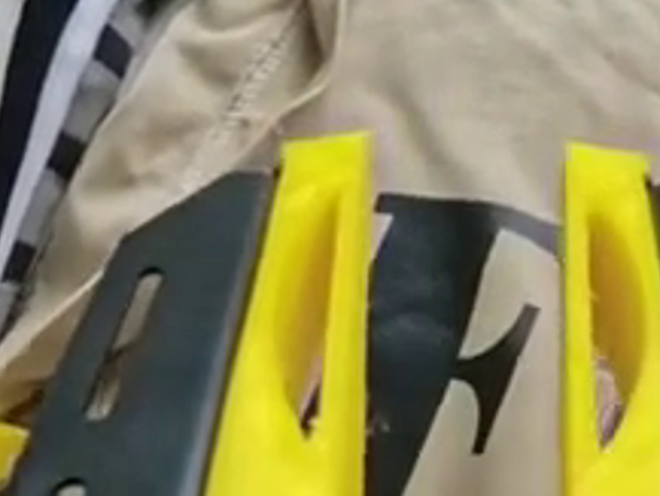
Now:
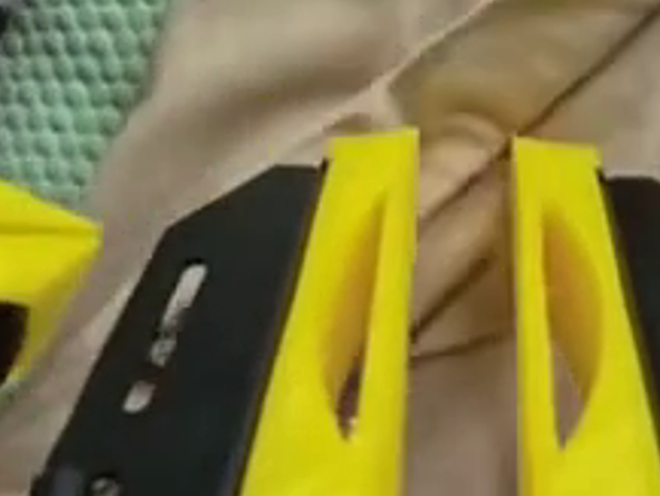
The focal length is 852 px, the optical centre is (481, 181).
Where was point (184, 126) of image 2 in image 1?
hidden
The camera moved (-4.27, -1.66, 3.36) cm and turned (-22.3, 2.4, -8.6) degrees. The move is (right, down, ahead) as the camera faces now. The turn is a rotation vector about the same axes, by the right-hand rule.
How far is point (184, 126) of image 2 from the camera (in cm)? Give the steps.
In image 1: hidden, so can't triangulate
Depth ≈ 17.6 cm
